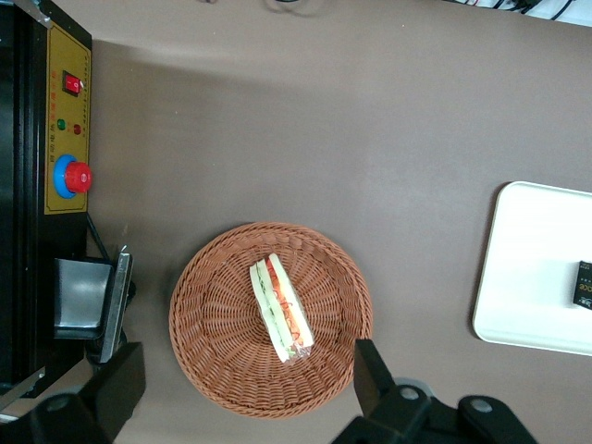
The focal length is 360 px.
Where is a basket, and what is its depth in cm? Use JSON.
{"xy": [214, 315], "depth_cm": 55.6}
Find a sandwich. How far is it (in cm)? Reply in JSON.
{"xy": [282, 310], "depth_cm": 46.6}
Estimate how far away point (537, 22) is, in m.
0.553
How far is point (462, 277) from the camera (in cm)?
58.2
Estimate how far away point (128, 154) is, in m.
0.544
